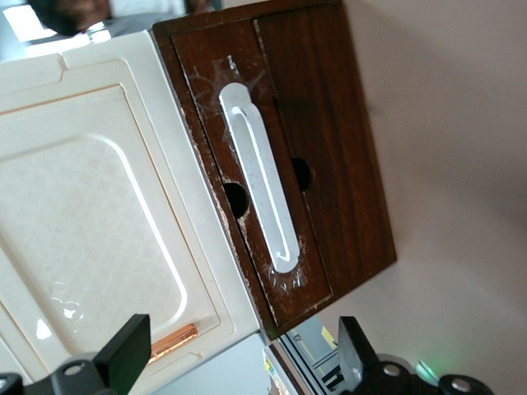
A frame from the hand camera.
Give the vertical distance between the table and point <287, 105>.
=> 103 mm
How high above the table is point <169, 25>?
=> 192 mm
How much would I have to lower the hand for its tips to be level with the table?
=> 249 mm
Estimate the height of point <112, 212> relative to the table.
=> 304 mm
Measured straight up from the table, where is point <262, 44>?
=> 112 mm
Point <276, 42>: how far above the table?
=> 95 mm
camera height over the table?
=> 267 mm
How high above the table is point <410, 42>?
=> 0 mm
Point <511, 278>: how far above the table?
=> 0 mm
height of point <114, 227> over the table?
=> 309 mm
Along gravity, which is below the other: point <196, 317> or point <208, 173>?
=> point <208, 173>
